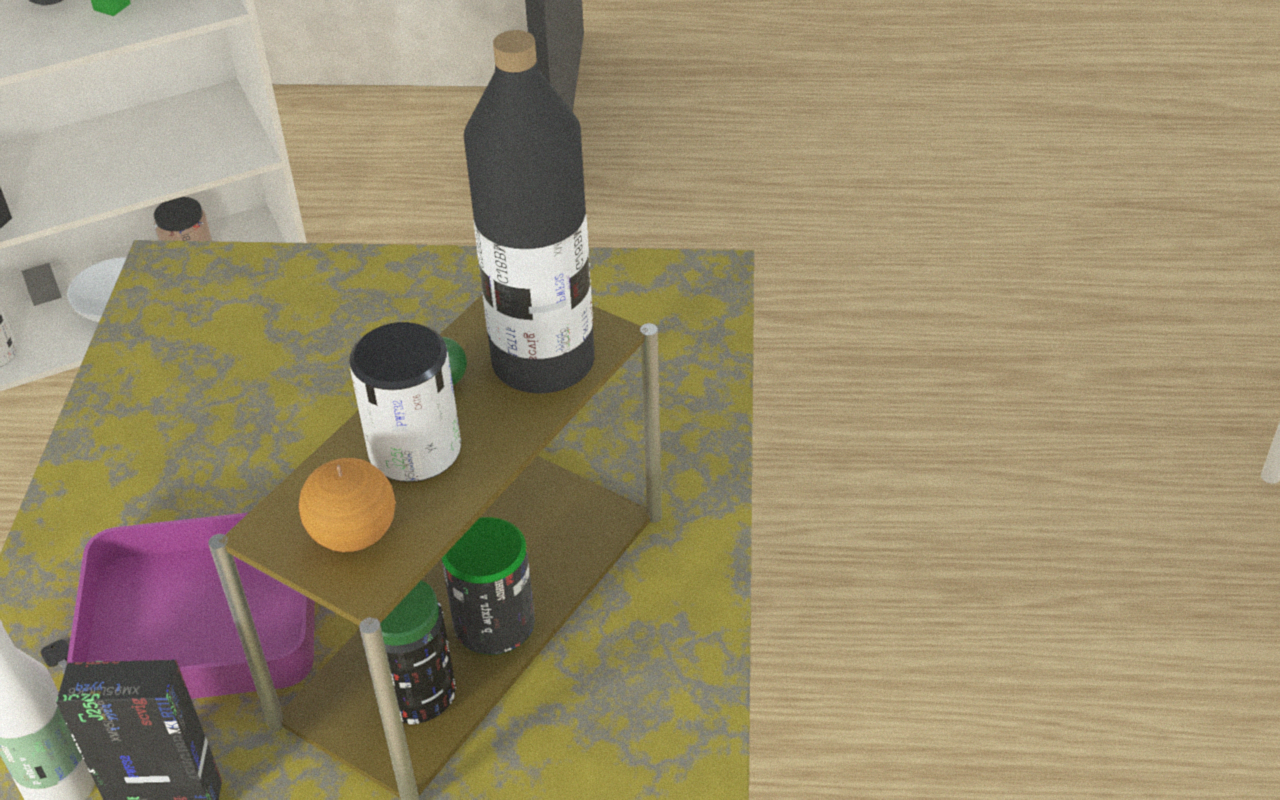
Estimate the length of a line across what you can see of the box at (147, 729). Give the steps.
True size ≈ 10.1 cm
Endpoints: (69, 729), (202, 729)
Apparent size = 202 − 69 = 133 px
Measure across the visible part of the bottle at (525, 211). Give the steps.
True size ≈ 8.5 cm
Endpoints: (473, 215), (585, 207)
Apparent size = √((585 − 473)² + (215 − 207)²) = 112 px
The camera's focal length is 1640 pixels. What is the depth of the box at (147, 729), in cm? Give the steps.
Depth = focal length × true size ÷ apparent size = 1640 × 10.1 ÷ 133 = 124.5 cm
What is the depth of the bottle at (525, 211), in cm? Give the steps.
Depth = focal length × true size ÷ apparent size = 1640 × 8.5 ÷ 112 = 124.5 cm
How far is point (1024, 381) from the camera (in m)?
2.62
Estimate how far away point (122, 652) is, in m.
1.48
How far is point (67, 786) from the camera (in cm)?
135.4
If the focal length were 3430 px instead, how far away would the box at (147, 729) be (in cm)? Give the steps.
Depth = focal length × true size ÷ apparent size = 3430 × 10.1 ÷ 133 = 260.5 cm
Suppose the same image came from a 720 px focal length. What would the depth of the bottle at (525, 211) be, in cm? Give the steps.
Depth = focal length × true size ÷ apparent size = 720 × 8.5 ÷ 112 = 54.6 cm
